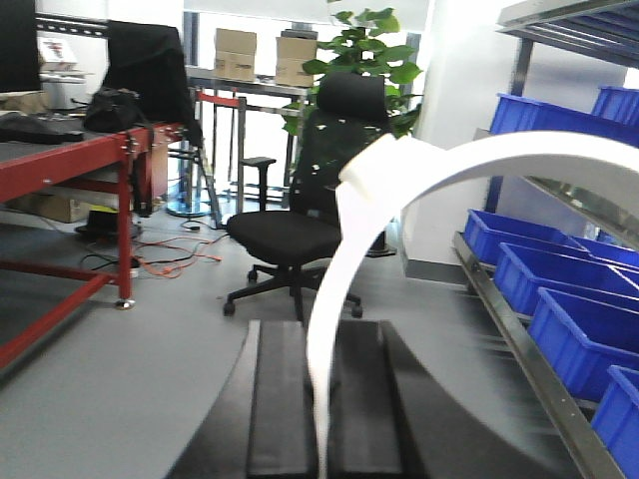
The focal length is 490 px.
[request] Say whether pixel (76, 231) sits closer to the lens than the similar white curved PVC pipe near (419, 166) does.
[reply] Nope
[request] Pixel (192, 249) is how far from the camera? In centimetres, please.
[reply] Around 301.3 centimetres.
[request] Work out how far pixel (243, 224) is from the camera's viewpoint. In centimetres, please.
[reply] It's about 238.8 centimetres away.
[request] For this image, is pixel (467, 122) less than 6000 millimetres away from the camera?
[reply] Yep
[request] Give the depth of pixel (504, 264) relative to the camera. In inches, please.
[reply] I'd estimate 75.5 inches.
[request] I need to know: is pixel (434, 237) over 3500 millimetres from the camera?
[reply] Nope
